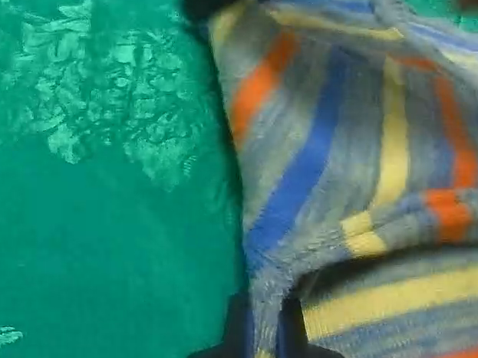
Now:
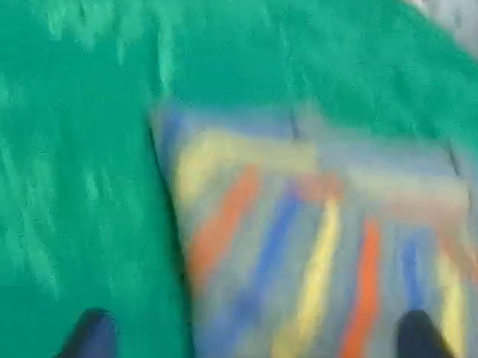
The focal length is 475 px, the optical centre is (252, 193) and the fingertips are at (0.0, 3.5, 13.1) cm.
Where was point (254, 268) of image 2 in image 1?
[311, 127]
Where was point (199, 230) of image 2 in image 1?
[242, 85]
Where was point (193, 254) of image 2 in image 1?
[235, 117]
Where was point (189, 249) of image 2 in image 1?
[231, 113]
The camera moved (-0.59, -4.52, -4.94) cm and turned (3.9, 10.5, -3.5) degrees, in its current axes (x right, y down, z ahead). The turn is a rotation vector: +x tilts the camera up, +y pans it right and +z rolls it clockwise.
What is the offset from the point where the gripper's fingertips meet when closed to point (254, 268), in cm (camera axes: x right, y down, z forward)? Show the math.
Same point in image 1: (311, 127)
Lens distortion: small
Without the rotation = (311, 127) rotated by (-3.9, -10.5, 3.5) degrees = (226, 161)
Shift in y = 161 - 268 = -107 px
Pixels from centre = 161 - 193 = -32 px
Depth = (focal length × move down - pixels from centre × move ahead) / shift = (475 × (-4.52) - (-32) × (-4.94)) / (-107) = (-2147 - 158.08) / (-107) = -2305.08 / (-107) = 21.5 cm
Right of the camera = (x - centre x) × depth / focal length = (254 - 252) × 21.5 / 475 = 0.1 cm
Down from the camera = (y - centre y) × depth / focal length = (268 - 193) × 21.5 / 475 = 3.4 cm
From the fingertips = (right, down, depth) - fingertips = (0.1, 3.4, 21.5) - (0.0, 3.5, 13.1) = (0.1, -0.1, 8.4) cm
Between the fingers? no
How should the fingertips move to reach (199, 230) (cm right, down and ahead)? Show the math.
Same point in image 1: (242, 85)
Lens distortion: small
Without the rotation = (242, 85) rotated by (-3.9, -10.5, 3.5) degrees = (160, 114)
Shift in y = 114 - 230 = -116 px
Pixels from centre = 114 - 193 = -79 px
Depth = (focal length × move down - pixels from centre × move ahead) / shift = (475 × (-4.52) - (-79) × (-4.94)) / (-116) = (-2147 - 390.26) / (-116) = -2537.26 / (-116) = 21.9 cm
Right of the camera = (x - centre x) × depth / focal length = (199 - 252) × 21.9 / 475 = -2.4 cm
Down from the camera = (y - centre y) × depth / focal length = (230 - 193) × 21.9 / 475 = 1.7 cm
From the fingertips = (right, down, depth) - fingertips = (-2.4, 1.7, 21.9) - (0.0, 3.5, 13.1) = (-2.4, -1.8, 8.8) cm
Between the fingers? no
